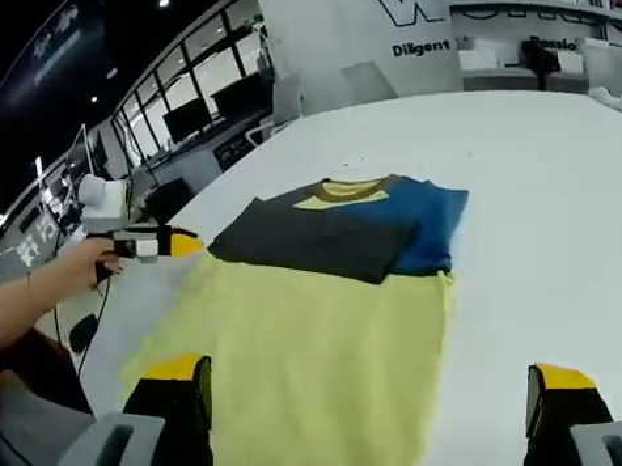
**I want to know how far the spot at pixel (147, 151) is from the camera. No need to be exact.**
201 in.

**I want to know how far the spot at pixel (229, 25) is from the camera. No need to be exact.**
114 in.

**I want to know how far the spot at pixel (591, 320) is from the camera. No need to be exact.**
5 in.

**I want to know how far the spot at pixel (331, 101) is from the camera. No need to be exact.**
97 in.

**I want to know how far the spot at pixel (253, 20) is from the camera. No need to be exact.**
110 in.

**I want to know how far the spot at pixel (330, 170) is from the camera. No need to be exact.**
21 in.

